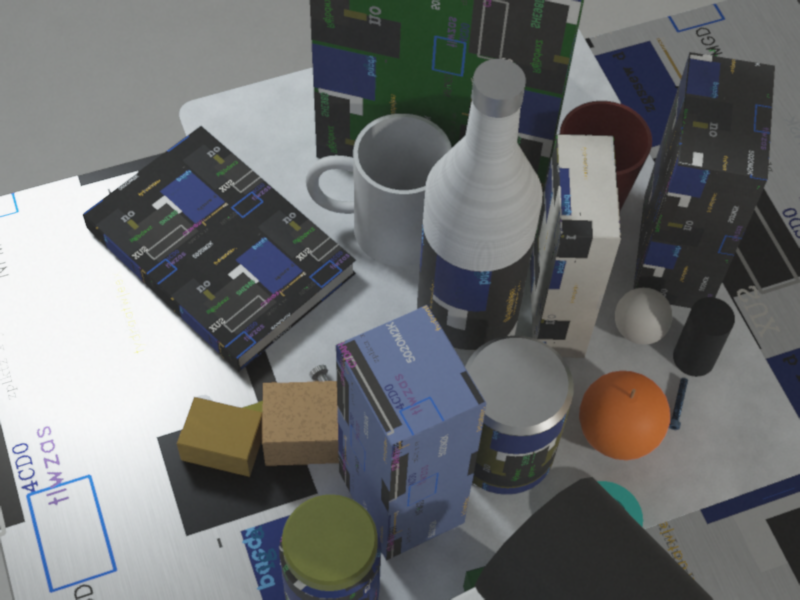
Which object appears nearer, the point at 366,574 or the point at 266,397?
the point at 366,574

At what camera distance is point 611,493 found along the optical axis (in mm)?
980

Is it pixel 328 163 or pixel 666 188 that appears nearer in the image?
pixel 666 188

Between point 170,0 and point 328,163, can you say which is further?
point 170,0

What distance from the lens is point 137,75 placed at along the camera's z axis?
199.3cm

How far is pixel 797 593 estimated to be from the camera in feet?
3.174

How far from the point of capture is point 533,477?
0.976 metres

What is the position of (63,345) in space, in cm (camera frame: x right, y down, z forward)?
(-25.3, 3.4, 104.9)

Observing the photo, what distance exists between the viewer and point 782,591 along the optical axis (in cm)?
96.8

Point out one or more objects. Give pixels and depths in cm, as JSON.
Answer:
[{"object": "jar", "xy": [330, 551], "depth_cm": 86.3}, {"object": "mug", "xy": [392, 165], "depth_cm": 109.2}]

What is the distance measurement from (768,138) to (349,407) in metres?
0.338

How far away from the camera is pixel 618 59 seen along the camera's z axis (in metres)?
1.203

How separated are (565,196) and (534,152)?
0.469 feet

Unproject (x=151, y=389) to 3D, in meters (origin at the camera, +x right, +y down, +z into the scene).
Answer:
(-0.184, 0.066, 1.033)

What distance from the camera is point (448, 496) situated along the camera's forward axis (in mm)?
921

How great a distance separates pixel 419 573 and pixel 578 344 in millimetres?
208

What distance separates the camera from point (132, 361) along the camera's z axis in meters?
1.044

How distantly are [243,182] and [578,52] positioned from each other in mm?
320
